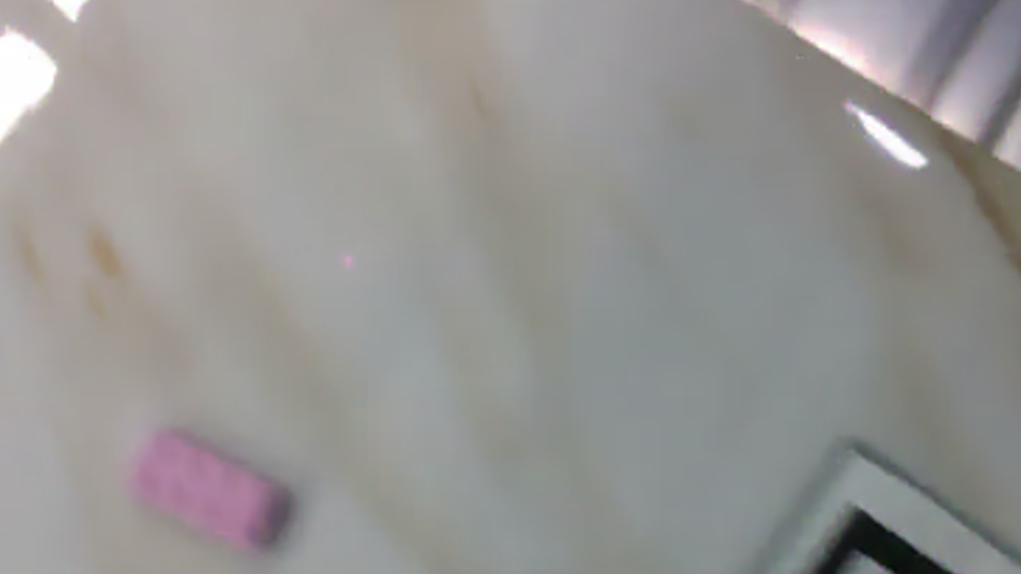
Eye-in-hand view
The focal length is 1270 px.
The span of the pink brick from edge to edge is 0.02m.
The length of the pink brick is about 0.04m.
